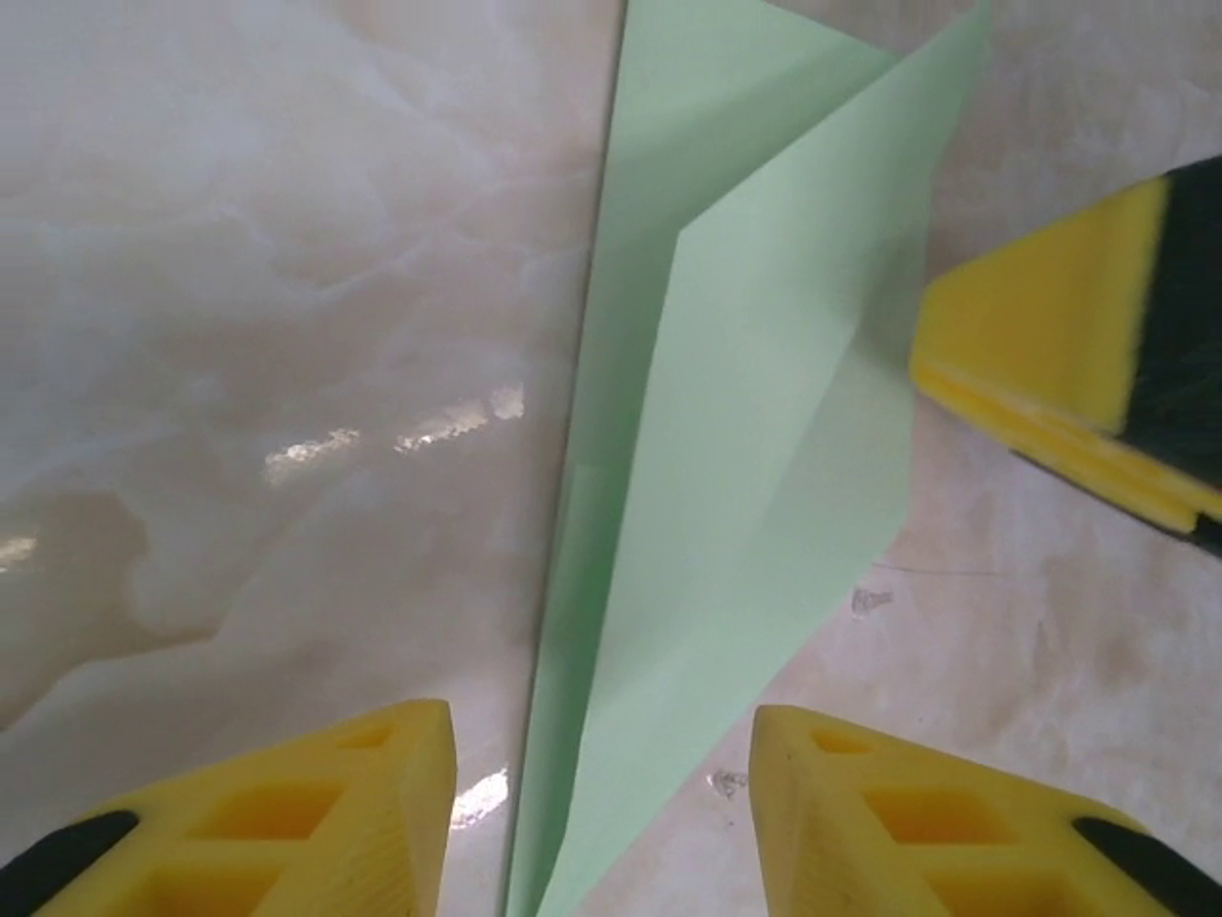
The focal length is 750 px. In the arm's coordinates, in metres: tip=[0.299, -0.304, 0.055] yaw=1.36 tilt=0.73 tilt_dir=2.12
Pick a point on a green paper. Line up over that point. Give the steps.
Green paper: at (736, 486)
Where the gripper would land: (474, 670)
Gap right in the picture ≈ 0.057 m
Gap up in the picture ≈ 0.031 m
Picture right, in the arm's axes = (cos(yaw), sin(yaw)) = (cos(1.36), sin(1.36)) = (0.209, 0.978)
Picture up, in the arm's axes = (-sin(yaw), cos(yaw)) = (-0.978, 0.209)
Move = gap right · picture right + gap up · picture up = 0.057 · (0.209, 0.978) + 0.031 · (-0.978, 0.209) = (-0.018, 0.062) m
New position = tip + move = (0.299, -0.304) + (-0.018, 0.062) = (0.281, -0.242) m
Length of the move = √((-0.018)² + 0.062²) = 0.065 m
Lined up before moving (within 0.02 m)? 0.065 ≥ 0.02, so no
